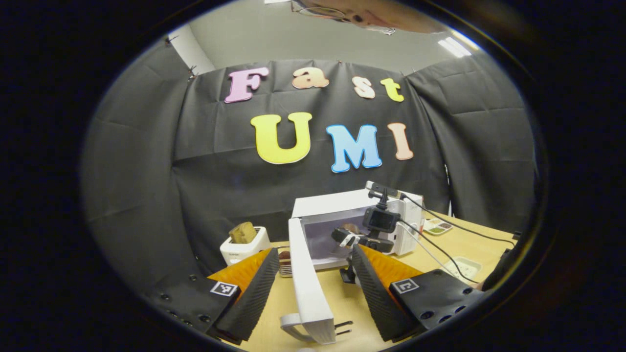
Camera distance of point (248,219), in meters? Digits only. 0.758
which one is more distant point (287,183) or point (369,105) point (369,105)
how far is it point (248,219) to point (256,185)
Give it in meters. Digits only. 0.212
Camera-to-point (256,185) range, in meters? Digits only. 0.777
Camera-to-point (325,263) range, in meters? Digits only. 0.488
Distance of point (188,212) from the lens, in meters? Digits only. 0.654
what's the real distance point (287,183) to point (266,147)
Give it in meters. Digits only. 0.249
